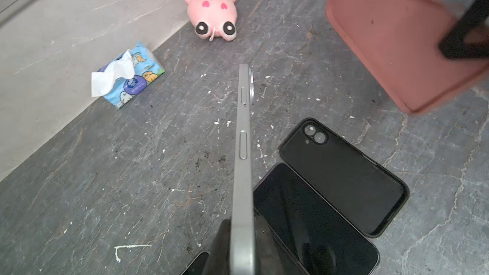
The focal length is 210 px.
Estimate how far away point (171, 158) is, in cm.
37.8
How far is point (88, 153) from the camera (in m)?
0.460
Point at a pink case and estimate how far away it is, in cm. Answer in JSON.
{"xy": [390, 20], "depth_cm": 19.1}
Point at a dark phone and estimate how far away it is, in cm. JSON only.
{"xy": [363, 190], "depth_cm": 25.7}
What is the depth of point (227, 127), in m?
0.373
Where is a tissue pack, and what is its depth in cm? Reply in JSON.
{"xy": [149, 70], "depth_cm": 48.5}
